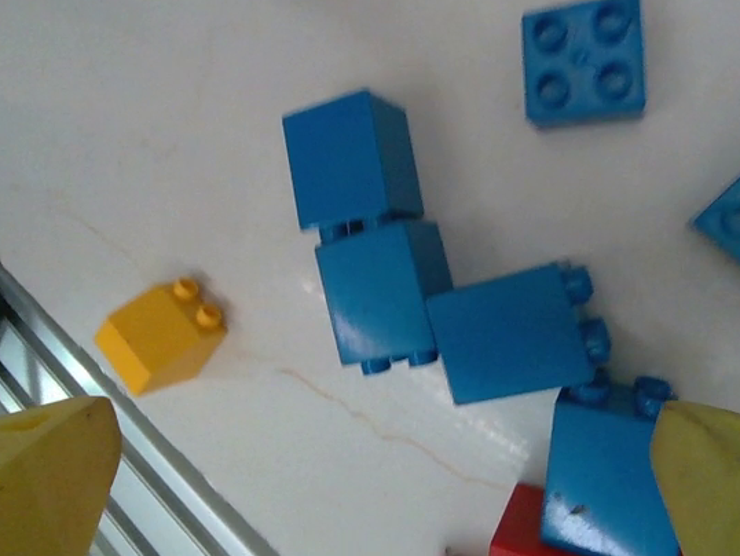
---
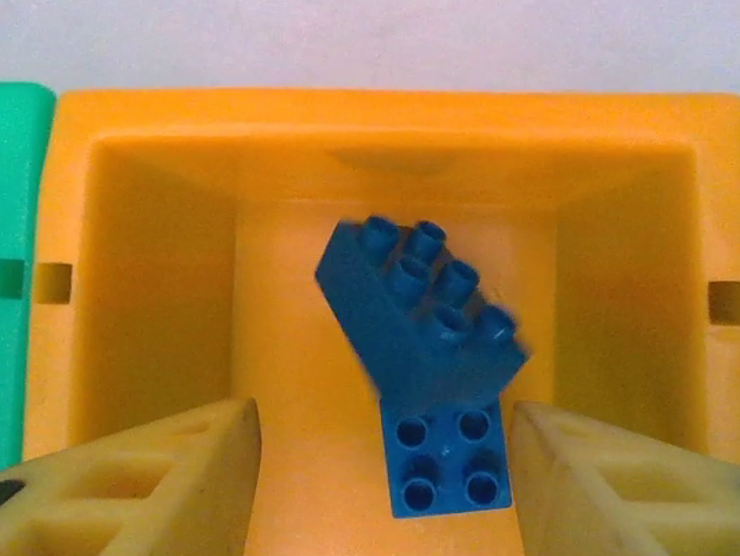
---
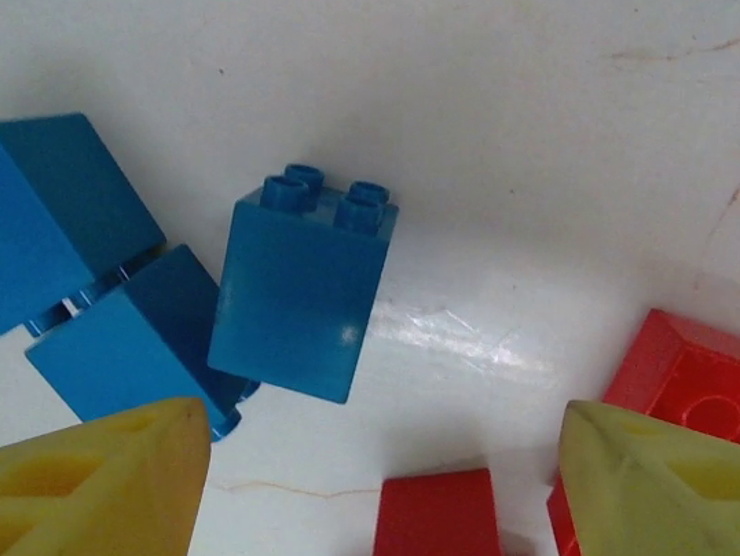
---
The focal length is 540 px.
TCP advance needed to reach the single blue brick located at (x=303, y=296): 0.024 m
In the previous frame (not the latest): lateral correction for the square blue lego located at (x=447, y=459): Right
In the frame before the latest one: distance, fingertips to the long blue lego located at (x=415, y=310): 0.029 m
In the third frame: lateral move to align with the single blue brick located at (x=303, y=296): 0.017 m to the left
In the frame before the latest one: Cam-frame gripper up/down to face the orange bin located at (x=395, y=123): Up
